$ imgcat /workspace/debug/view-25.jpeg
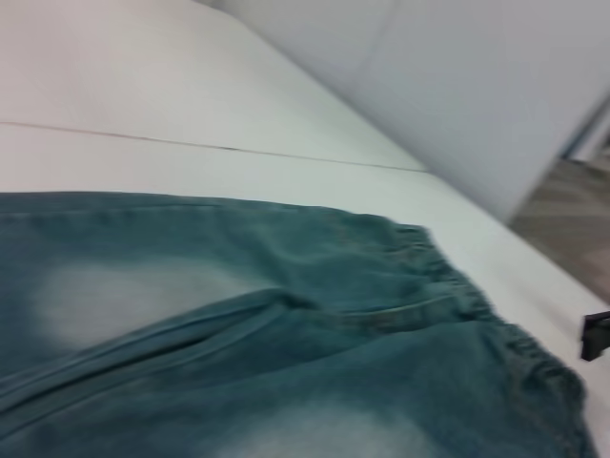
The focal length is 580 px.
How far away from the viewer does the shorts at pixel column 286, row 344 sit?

About 361 mm.

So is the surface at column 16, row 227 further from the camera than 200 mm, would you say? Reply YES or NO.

YES

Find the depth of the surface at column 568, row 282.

It's roughly 817 mm from the lens.

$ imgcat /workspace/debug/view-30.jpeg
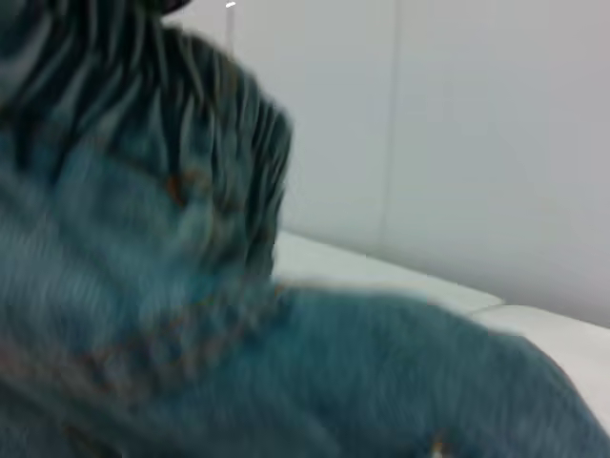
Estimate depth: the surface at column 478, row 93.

I'd estimate 768 mm.

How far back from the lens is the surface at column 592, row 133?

Approximately 667 mm.

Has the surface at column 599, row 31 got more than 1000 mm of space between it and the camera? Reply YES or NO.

NO

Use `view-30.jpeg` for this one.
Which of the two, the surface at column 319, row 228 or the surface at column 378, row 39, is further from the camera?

The surface at column 319, row 228 is further.

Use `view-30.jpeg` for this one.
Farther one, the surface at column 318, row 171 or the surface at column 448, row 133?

The surface at column 318, row 171 is more distant.

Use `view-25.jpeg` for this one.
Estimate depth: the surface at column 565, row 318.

Approximately 688 mm.

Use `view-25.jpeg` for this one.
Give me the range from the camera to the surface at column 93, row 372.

About 273 mm from the camera.

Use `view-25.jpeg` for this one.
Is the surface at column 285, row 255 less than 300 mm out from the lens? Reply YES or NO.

NO

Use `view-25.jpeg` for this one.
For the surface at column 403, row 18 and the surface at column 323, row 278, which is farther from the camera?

The surface at column 403, row 18, I'd say.

